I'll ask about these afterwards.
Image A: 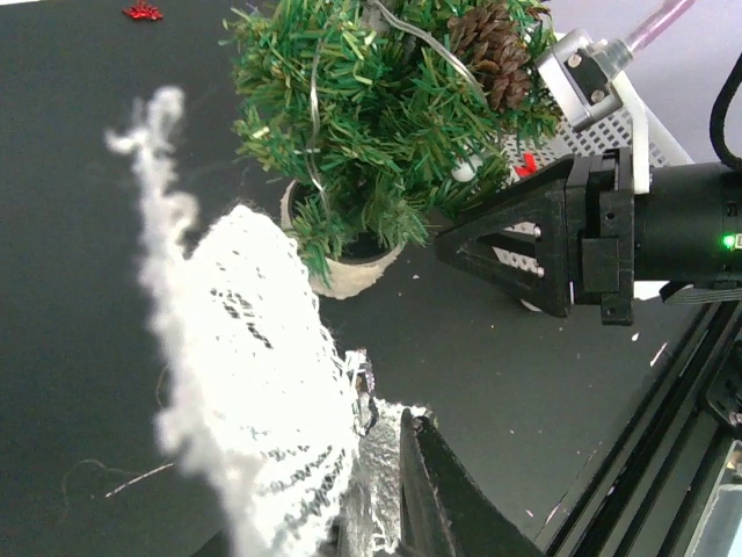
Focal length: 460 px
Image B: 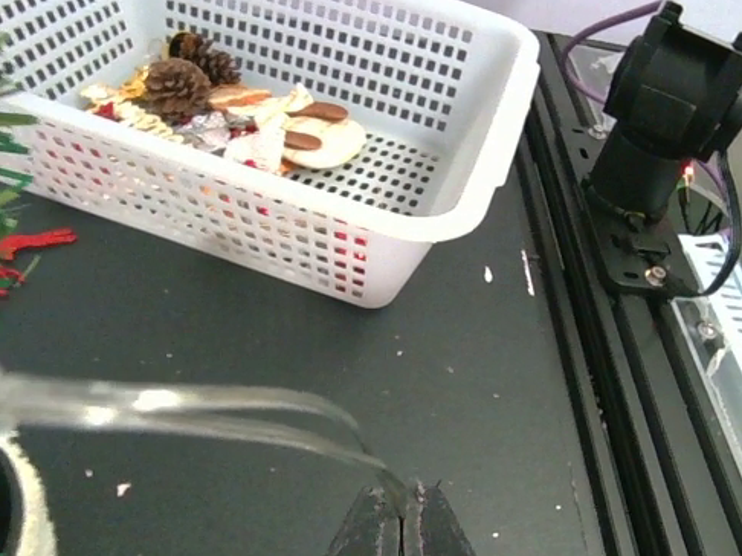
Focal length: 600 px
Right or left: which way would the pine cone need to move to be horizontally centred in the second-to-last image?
left
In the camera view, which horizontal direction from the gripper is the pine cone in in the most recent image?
left
